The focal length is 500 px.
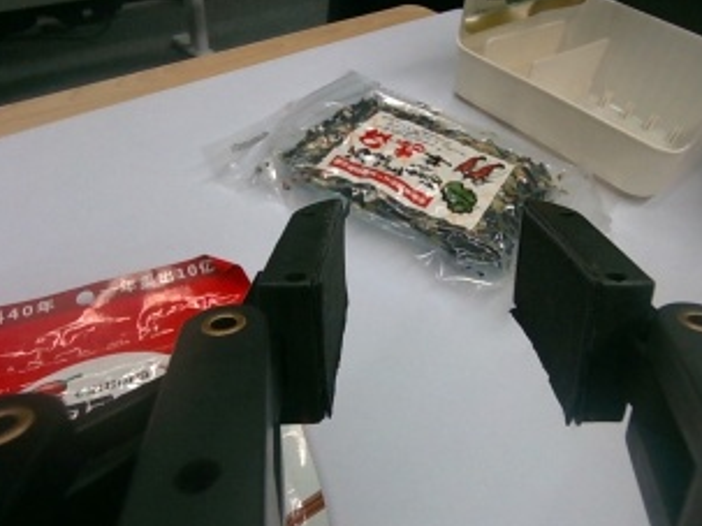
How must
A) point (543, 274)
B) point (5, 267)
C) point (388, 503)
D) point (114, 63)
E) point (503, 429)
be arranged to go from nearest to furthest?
point (543, 274) < point (388, 503) < point (503, 429) < point (5, 267) < point (114, 63)

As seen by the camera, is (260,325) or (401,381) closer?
(260,325)

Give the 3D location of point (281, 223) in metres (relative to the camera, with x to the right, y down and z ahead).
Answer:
(-0.044, -0.026, 0.334)

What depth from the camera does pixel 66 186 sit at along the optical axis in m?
0.34

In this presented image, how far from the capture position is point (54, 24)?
1.89 m

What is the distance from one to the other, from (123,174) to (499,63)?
330mm

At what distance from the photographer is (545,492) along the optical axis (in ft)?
0.73

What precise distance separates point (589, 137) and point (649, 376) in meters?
0.36

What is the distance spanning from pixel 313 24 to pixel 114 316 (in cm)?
219.4

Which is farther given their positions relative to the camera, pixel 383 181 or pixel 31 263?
pixel 383 181

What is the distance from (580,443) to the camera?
0.787 feet

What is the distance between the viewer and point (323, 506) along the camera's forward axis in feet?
0.69

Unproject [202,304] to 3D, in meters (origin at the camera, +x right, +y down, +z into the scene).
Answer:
(-0.075, 0.021, 0.267)

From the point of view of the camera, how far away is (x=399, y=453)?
0.758 feet

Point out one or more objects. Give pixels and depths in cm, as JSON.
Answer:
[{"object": "red packet", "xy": [49, 327], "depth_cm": 25.1}]

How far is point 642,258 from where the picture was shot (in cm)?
33.9

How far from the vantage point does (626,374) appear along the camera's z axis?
0.08 meters
